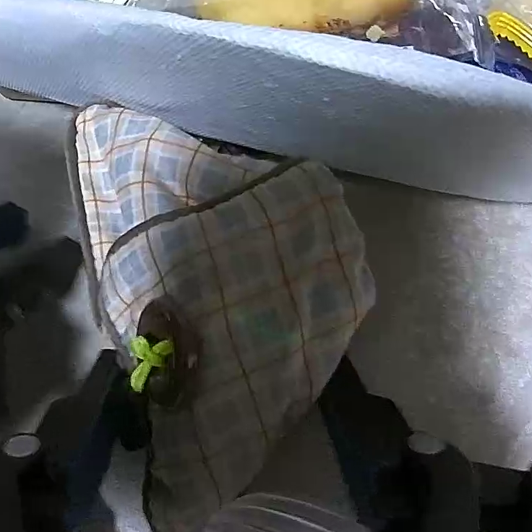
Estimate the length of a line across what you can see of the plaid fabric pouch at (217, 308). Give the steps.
Physical span ~ 7.2 cm
Edge pixels: (108, 335), (371, 272)
Span in pixels = sqrt((371 - 108)**2 + (335 - 272)**2) = 270 px
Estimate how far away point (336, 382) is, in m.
0.101
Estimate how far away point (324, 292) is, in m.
0.105
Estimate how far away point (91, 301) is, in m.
0.137
